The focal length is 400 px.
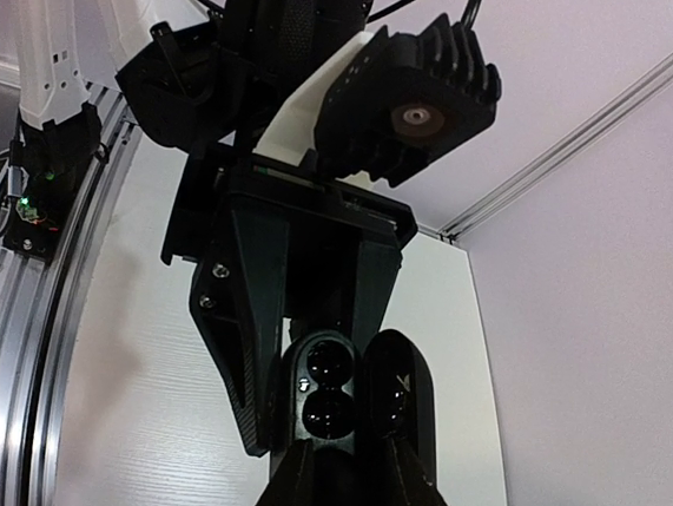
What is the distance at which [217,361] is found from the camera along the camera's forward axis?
14.1 centimetres

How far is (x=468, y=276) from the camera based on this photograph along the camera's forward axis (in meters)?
0.831

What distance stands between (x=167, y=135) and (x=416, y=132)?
0.170 meters

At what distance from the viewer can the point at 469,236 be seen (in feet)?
2.874

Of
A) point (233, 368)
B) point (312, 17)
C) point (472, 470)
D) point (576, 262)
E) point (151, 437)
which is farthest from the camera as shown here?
point (576, 262)

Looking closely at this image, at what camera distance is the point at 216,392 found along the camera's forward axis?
44.1 cm

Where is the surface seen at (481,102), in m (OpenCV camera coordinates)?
(0.037, -0.038, 0.092)

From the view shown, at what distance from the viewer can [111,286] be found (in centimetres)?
42.7

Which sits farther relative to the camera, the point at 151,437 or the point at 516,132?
the point at 516,132

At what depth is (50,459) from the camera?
0.979 ft

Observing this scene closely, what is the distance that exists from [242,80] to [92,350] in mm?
346

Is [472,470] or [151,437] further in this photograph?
[472,470]

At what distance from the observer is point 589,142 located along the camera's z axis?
0.643m

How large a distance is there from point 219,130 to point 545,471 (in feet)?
2.312

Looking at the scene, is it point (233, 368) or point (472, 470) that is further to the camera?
point (472, 470)

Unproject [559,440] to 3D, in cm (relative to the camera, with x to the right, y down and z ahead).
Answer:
(37.5, 31.9, 55.8)

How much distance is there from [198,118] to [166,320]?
0.313 metres

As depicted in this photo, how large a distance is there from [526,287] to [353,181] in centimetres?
65.5

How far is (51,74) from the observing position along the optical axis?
0.919ft

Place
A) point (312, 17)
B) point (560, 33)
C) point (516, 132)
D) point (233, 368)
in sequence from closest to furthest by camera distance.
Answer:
point (233, 368), point (312, 17), point (560, 33), point (516, 132)

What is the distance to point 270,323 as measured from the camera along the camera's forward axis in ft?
0.386

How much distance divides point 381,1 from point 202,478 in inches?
24.53

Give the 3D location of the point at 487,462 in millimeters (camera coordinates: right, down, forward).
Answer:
(264, 371, 610)
